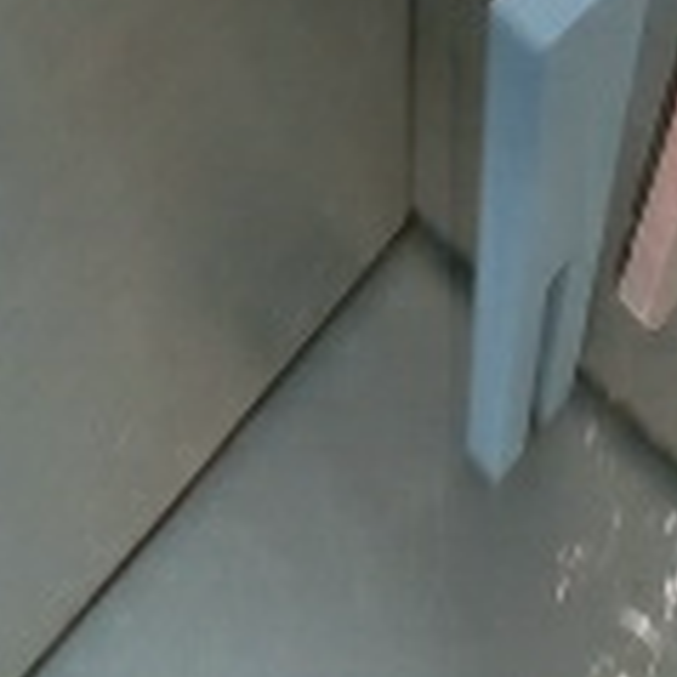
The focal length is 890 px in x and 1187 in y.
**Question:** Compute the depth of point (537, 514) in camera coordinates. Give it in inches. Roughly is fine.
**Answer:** I'd estimate 12 in.

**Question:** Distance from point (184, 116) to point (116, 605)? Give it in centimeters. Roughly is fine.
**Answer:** 12 cm

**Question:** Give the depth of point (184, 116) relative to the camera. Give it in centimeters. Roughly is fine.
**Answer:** Close to 29 cm.

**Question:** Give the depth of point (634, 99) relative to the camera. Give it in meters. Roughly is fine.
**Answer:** About 0.29 m from the camera.

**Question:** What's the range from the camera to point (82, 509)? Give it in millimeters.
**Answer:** About 287 mm from the camera.

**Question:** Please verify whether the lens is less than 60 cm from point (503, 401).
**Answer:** yes

